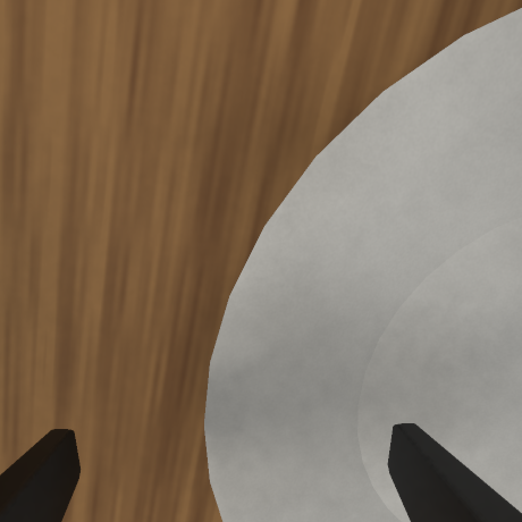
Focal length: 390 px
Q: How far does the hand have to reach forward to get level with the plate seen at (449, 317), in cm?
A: Roughly 2.9 centimetres.
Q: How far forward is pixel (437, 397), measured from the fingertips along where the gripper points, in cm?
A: Around 2.8 centimetres to go.
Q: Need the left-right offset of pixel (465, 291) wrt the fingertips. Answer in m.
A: Looks like 0.065 metres to the right.
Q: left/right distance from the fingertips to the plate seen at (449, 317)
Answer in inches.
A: Maybe 2.4 inches to the right.
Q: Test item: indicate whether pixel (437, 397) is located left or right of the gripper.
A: Going by the photo, right.
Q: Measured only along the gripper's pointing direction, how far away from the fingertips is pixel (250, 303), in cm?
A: Estimated 1.8 centimetres.
